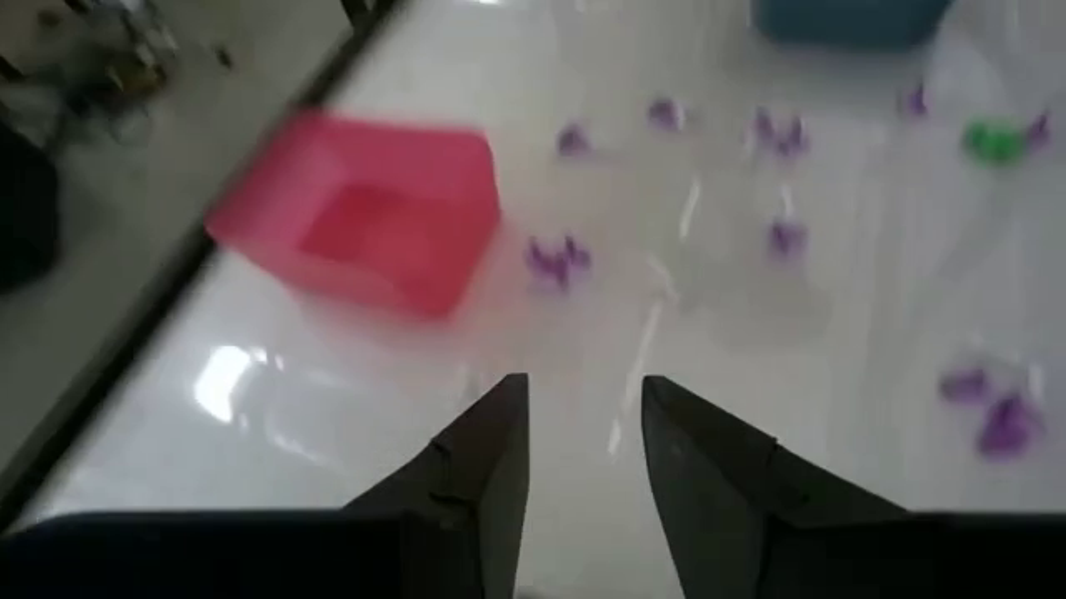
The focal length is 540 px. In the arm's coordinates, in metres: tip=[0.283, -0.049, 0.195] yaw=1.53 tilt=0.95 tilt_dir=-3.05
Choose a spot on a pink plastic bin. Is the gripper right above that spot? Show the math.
Pink plastic bin: at (360, 210)
Spot straight below the gripper: (628, 558)
Offset right in the image ≈ -0.197 m
Offset up in the image ≈ 0.269 m
Image right, in the arm's axes = (cos(yaw), sin(yaw)) = (cos(1.53), sin(1.53)) = (0.041, 0.999)
Image up, in the arm's axes = (-sin(yaw), cos(yaw)) = (-0.999, 0.041)
Move = offset right × image right + offset up × image up = -0.197 × (0.041, 0.999) + 0.269 × (-0.999, 0.041) = (-0.277, -0.186) m
Goal = tip + move = (0.283, -0.049) + (-0.277, -0.186) = (0.006, -0.235) m
Distance to move = √((-0.277)² + (-0.186)²) = 0.334 m
Lined up (within 0.02 m)? 0.334 ≥ 0.02, so no
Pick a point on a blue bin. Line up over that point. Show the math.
Blue bin: at (845, 24)
Spot straight below the gripper: (628, 558)
Offset right in the image ≈ 0.198 m
Offset up in the image ≈ 0.360 m
Image right, in the arm's axes = (cos(yaw), sin(yaw)) = (cos(1.53), sin(1.53)) = (0.041, 0.999)
Image up, in the arm's axes = (-sin(yaw), cos(yaw)) = (-0.999, 0.041)
Move = offset right × image right + offset up × image up = 0.198 × (0.041, 0.999) + 0.360 × (-0.999, 0.041) = (-0.352, 0.213) m
Goal = tip + move = (0.283, -0.049) + (-0.352, 0.213) = (-0.069, 0.164) m
Distance to move = √((-0.352)² + 0.213²) = 0.411 m
Lined up to begin with (within 0.02 m)? 0.411 ≥ 0.02, so no
